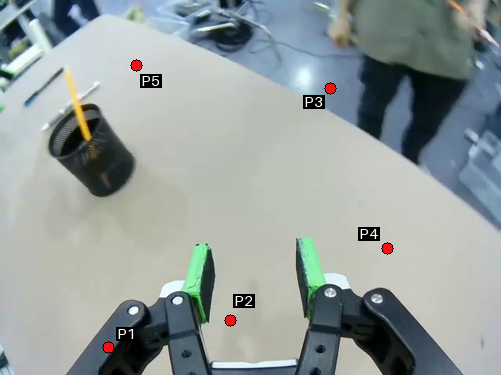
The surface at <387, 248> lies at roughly eleven inches from the camera.
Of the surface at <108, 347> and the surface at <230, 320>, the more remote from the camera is the surface at <230, 320>.
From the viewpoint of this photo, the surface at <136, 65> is nineteen inches away.
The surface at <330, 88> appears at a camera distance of sixty-two inches.
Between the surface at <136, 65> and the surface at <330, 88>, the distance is fifty-three inches.
